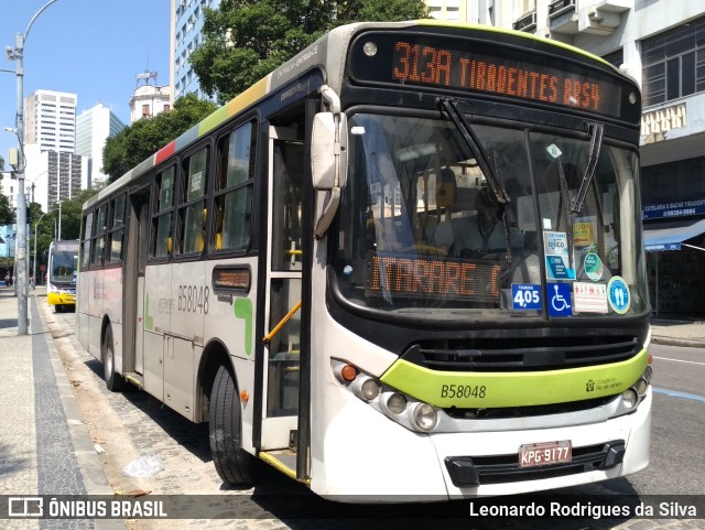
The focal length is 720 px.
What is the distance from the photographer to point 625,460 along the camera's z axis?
175 inches

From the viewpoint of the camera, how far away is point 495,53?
177 inches

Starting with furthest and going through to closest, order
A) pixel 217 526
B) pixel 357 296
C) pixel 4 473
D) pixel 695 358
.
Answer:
pixel 695 358 > pixel 4 473 > pixel 217 526 > pixel 357 296

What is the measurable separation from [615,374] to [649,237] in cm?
1864

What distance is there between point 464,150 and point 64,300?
3136 cm

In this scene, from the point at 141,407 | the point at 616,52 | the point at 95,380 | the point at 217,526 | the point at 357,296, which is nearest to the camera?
the point at 357,296

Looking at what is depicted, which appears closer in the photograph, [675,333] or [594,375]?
[594,375]

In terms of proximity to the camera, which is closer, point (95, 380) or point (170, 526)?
point (170, 526)

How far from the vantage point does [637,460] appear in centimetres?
454

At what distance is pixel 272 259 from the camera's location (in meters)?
4.93

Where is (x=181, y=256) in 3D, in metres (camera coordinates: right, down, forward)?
(-1.62, -0.08, 6.83)

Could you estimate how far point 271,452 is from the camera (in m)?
4.87

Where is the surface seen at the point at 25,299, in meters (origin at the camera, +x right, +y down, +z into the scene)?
(-8.84, 0.92, 19.52)

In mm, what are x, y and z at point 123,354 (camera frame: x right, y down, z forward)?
(-2912, 1137, 9188)

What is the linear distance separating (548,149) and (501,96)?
1.44 feet

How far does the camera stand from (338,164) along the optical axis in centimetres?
392

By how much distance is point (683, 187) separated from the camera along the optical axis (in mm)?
21906

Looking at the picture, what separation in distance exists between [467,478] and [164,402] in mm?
4174

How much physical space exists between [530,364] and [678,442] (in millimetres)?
3606

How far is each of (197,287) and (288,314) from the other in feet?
5.71

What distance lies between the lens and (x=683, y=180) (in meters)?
21.9

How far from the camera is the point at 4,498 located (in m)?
5.21
